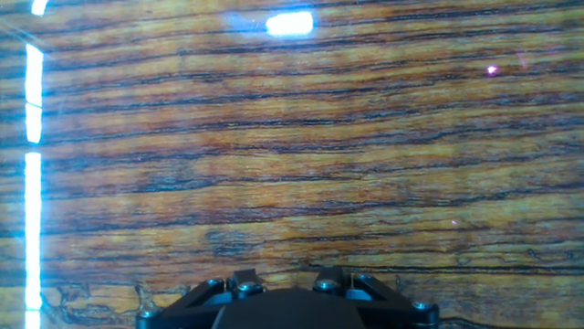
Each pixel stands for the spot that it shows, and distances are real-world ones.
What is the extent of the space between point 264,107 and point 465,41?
15.1cm

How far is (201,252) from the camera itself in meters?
0.30

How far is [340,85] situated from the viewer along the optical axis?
298 mm

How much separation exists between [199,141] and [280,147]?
0.196 ft

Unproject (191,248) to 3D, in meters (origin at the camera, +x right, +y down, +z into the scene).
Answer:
(-0.076, 0.064, 0.301)

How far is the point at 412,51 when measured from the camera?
295 millimetres

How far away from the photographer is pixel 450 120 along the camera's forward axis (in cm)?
29.3

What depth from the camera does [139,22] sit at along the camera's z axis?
304 millimetres

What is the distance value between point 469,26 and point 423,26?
32mm

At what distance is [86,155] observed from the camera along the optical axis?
1.001ft

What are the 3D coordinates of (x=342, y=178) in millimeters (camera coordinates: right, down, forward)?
(34, 13, 297)

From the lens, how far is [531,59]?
0.29 m

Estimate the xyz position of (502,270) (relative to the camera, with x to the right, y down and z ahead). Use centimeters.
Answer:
(14.5, 7.7, 29.0)

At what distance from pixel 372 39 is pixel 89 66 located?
208 millimetres

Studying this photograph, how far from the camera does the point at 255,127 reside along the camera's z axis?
300mm

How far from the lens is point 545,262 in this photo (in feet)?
0.95

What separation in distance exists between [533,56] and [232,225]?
245mm

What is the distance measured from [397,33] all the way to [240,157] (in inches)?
5.66
